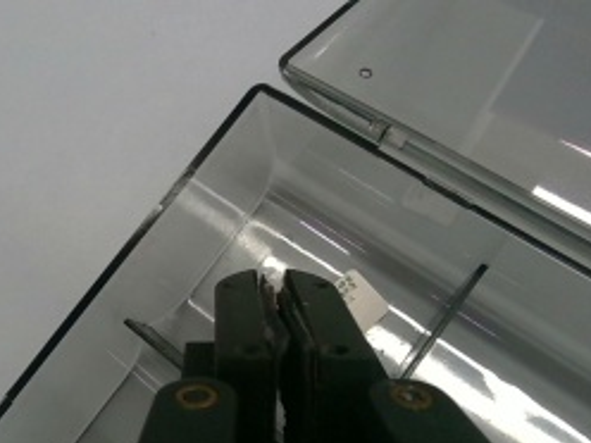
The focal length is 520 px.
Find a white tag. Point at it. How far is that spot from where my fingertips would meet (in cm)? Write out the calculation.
Where the fingertips would meet: at (268, 315), depth ≈ 11.2 cm
White tag: at (368, 303), depth ≈ 13.7 cm
Ahead = object depth - fingertip depth = 13.7 - 11.2 = 2.5 cm
Right of the fingertips ≈ 2.8 cm
Down from the fingertips ≈ -0.2 cm
Total distance = √(ahead² + right² + down²) = √(2.5² + 2.8² + (-0.2)²) = 3.8 cm
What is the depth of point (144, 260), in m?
0.12
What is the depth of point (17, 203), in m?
0.17
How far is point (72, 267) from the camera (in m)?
0.16
